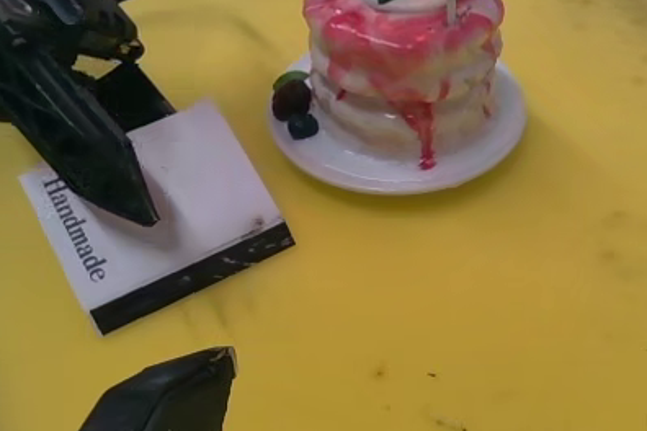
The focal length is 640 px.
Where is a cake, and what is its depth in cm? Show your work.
Location: (401, 77)
Endpoints: (309, 29), (500, 49)
Apparent span = √((500 - 309)² + (49 - 29)²) = 192 px
Actual span ≈ 7.8 cm
Distance = focal length × actual span / apparent span = 640 × 7.8 / 192 = 26.0 cm
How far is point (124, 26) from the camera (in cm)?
28.3
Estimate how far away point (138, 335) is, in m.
0.237
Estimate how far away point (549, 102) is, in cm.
32.0
